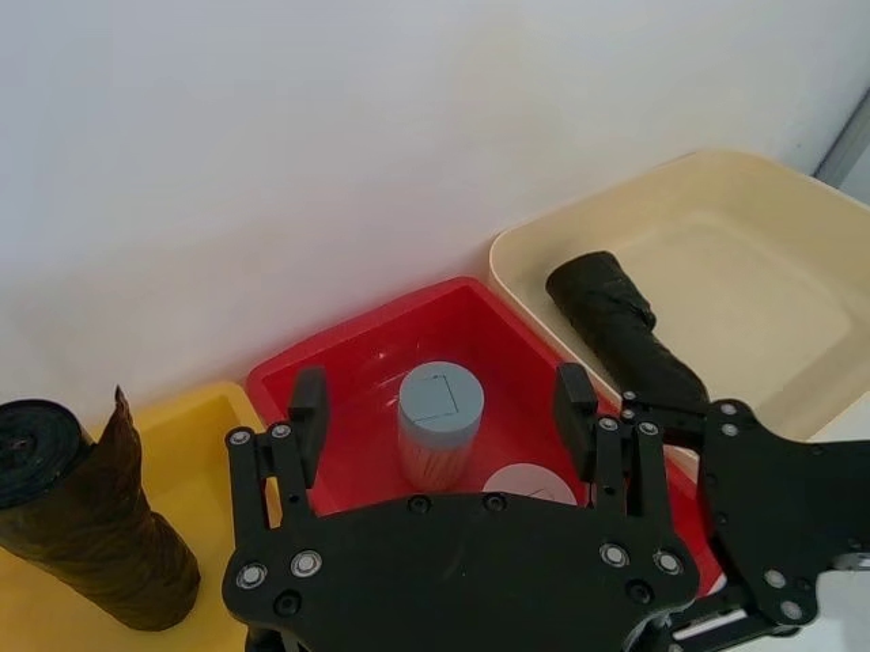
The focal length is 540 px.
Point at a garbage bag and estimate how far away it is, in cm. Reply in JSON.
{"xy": [625, 333], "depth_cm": 41.3}
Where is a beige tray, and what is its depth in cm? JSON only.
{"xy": [761, 272], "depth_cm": 53.1}
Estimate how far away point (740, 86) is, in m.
0.51
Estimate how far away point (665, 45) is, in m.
0.41
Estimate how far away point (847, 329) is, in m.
0.48
